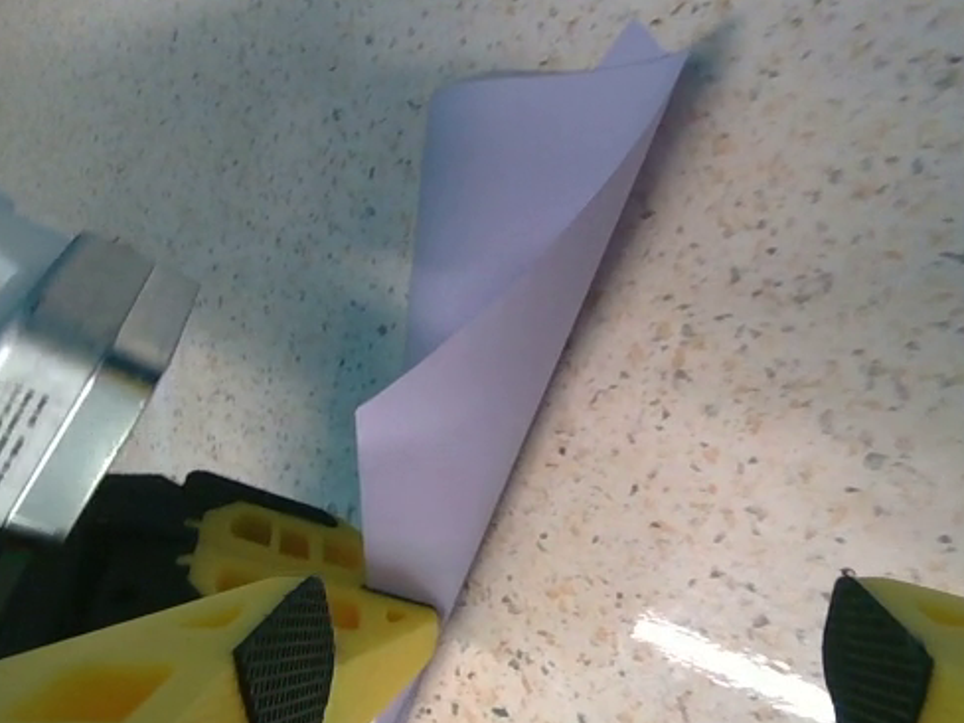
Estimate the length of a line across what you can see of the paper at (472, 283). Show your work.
Physical size ≈ 12.0 cm
Edges: (364, 539), (562, 73)
Size in the image = √((562 - 364)² + (539 - 73)²) = 506 px
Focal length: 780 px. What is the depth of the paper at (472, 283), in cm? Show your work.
Depth = focal length × physical size / size in the image = 780 × 12.0 / 506 = 18.5 cm
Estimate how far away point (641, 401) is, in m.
0.172
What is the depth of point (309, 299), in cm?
25.9
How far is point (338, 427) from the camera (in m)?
0.247
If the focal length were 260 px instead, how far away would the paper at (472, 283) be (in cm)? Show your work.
Depth = focal length × physical size / size in the image = 260 × 12.0 / 506 = 6.2 cm
